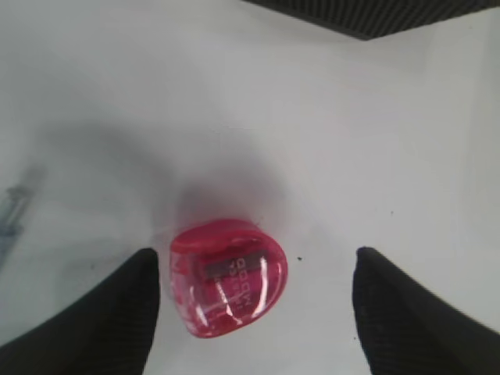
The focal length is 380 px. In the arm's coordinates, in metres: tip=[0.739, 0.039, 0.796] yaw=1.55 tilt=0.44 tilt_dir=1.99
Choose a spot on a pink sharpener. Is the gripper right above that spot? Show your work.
Pink sharpener: at (228, 276)
Where the gripper would land: (242, 260)
Offset right in the picture ~ -0.005 m
Offset up in the picture ~ -0.006 m
Picture right, in the arm's axes = (cos(yaw), sin(yaw)) = (cos(1.55), sin(1.55)) = (0.021, 1.000)
Picture up, in the arm's axes = (-sin(yaw), cos(yaw)) = (-1.000, 0.021)
Move = offset right * picture right + offset up * picture up = -0.005 * (0.021, 1.000) + (-0.006) * (-1.000, 0.021) = (0.006, -0.005) m
Target = tip + move = (0.739, 0.039) + (0.006, -0.005) = (0.745, 0.034) m
Length of the move = sqrt(0.006**2 + (-0.005)**2) = 0.008 m
Lined up (within 0.02 m)? 0.008 < 0.02, so yes
